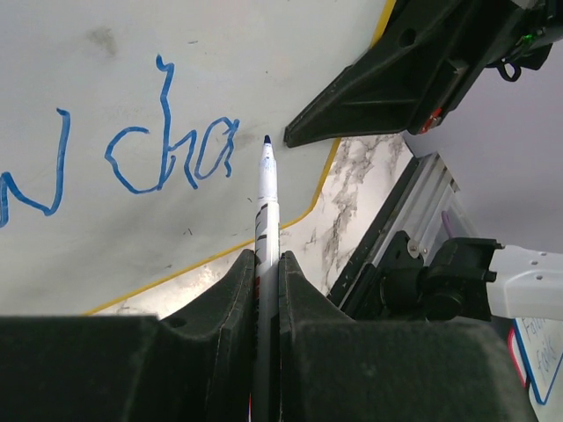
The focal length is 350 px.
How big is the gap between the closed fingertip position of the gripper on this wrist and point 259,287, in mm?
26

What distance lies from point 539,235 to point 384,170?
1.116 ft

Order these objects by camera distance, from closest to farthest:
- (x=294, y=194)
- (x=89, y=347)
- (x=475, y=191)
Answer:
(x=89, y=347), (x=294, y=194), (x=475, y=191)

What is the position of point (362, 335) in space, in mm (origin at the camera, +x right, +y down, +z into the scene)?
(8, 12, 34)

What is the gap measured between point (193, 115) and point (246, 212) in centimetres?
10.2

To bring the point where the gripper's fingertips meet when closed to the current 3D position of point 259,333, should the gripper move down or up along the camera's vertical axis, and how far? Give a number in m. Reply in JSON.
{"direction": "down", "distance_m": 0.019}

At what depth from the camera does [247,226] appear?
10.27 inches

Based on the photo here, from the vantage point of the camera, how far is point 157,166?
6.53 inches

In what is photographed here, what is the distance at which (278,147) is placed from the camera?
20.5 centimetres

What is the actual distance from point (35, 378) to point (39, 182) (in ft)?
0.438

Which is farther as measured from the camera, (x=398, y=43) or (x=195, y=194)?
(x=195, y=194)

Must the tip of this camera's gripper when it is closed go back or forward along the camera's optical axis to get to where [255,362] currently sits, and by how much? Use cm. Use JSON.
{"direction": "back", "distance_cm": 4.3}

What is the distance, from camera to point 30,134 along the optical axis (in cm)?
12.1

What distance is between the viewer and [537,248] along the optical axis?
2.116 ft

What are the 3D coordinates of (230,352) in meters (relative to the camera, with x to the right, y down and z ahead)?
(-0.011, 0.028, 0.069)

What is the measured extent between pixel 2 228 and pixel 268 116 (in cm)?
13.0

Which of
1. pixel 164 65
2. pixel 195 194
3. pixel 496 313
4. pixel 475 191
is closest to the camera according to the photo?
pixel 164 65

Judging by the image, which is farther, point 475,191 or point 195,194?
point 475,191

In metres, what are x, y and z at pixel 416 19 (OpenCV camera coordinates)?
(0.063, -0.094, 0.163)

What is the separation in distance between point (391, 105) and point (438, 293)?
0.238 metres

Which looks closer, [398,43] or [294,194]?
[398,43]

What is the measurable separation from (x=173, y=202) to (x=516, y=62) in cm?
25.3

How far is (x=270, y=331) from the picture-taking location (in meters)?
0.111

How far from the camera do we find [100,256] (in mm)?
195

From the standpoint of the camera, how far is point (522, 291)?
0.322 meters

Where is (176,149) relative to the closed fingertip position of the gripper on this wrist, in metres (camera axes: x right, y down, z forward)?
(-0.045, -0.050, 0.014)

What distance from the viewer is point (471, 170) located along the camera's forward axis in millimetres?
623
